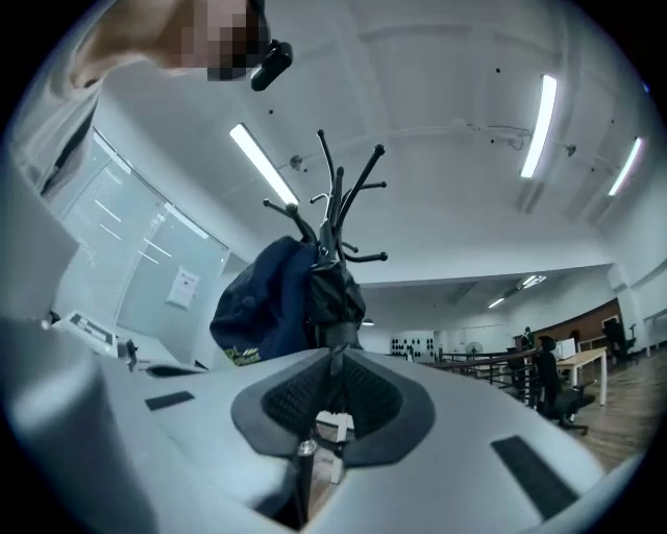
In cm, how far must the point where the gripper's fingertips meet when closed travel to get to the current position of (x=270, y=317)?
12.7

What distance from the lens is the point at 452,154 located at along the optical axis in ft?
5.817

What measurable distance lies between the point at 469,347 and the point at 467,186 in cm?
534.5

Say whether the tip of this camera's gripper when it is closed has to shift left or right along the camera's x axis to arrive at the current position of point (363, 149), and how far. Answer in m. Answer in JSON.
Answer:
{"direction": "right", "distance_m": 0.418}

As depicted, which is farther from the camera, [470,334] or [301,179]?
[470,334]

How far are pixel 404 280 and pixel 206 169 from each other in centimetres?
355.6

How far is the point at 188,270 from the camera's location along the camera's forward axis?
5.918 ft

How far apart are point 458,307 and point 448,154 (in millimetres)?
5147

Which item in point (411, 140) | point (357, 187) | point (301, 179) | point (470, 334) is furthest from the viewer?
point (470, 334)

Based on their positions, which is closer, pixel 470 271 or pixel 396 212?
pixel 470 271

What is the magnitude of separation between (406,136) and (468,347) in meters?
6.489

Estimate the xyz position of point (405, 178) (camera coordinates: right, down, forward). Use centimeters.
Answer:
(117.7, -148.2, 228.4)

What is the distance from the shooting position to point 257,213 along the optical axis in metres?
2.610

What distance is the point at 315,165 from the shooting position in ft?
7.332

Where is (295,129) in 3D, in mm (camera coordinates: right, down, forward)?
(-564, -1972, 1786)

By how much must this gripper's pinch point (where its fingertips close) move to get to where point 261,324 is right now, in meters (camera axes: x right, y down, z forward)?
(-0.093, 0.024, 0.088)

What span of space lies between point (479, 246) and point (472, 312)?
403.1 centimetres

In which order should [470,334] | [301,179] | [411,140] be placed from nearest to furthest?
[411,140] < [301,179] < [470,334]

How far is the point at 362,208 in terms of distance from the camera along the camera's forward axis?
2.878m

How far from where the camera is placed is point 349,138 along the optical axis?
6.131ft

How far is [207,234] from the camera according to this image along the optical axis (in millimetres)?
2074

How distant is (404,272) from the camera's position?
235.4 cm

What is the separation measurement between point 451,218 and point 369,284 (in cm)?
190.6

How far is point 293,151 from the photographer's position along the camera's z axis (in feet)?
6.746

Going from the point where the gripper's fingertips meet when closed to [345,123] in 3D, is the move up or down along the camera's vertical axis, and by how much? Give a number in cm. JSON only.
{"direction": "up", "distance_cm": 202.9}

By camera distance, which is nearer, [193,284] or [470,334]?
[193,284]

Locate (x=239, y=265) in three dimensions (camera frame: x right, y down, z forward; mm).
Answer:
(-1913, -52, 2861)
